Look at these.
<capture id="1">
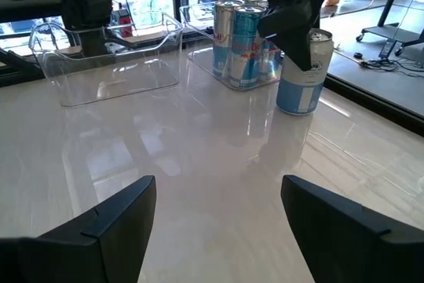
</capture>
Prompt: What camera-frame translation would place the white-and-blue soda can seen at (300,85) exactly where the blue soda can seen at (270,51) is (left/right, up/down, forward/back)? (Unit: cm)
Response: 2.0 centimetres left, 8.2 centimetres up, 8.6 centimetres forward

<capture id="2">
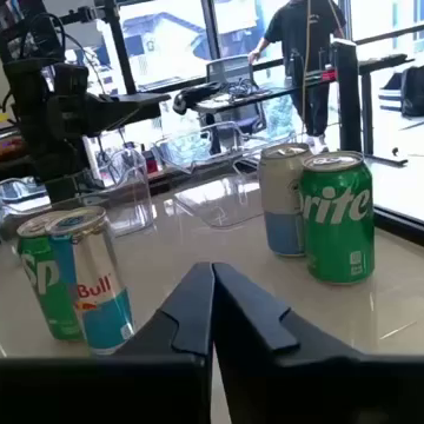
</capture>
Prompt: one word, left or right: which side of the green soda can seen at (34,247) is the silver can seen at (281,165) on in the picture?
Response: Right

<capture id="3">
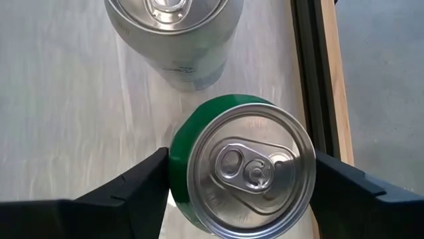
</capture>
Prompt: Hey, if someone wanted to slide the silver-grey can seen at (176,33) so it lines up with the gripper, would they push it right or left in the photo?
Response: Right

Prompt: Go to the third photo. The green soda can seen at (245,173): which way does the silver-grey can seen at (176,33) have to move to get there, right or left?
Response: Right

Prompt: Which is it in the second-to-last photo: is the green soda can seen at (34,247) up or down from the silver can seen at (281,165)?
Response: Down

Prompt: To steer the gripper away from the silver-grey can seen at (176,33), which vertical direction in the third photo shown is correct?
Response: Down

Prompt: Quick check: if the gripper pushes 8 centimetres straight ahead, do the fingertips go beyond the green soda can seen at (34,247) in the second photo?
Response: Nope

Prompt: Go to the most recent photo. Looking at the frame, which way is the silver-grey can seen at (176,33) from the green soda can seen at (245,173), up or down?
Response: Up

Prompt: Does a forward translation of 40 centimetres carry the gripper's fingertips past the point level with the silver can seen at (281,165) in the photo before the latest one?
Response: Yep

